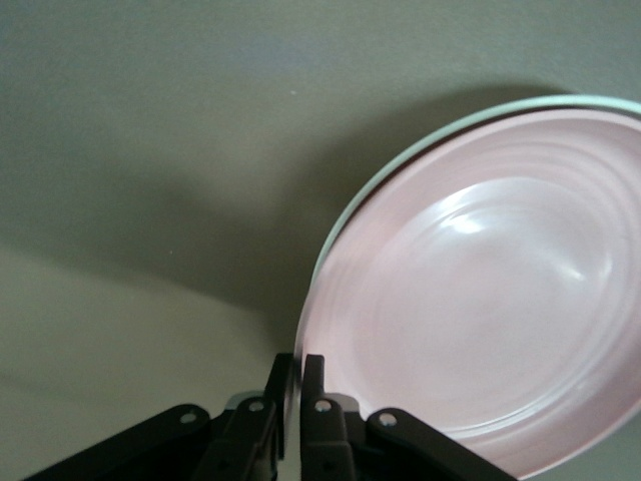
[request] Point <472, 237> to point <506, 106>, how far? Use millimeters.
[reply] Just about 62 millimeters.
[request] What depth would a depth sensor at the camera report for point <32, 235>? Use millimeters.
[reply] Maybe 186 millimeters.
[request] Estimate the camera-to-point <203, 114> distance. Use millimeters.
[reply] Roughly 163 millimeters from the viewpoint.
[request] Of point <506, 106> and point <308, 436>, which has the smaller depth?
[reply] Point <308, 436> is closer.
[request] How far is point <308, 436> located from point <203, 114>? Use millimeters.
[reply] Close to 130 millimeters.
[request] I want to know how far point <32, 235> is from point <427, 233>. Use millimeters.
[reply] ~184 millimeters
